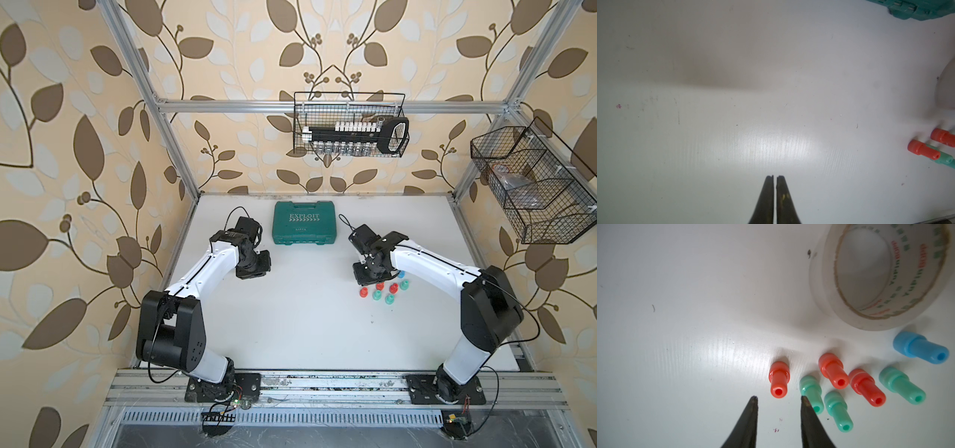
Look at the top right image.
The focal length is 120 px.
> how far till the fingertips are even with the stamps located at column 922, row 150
13 centimeters.
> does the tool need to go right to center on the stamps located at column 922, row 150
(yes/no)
Yes.
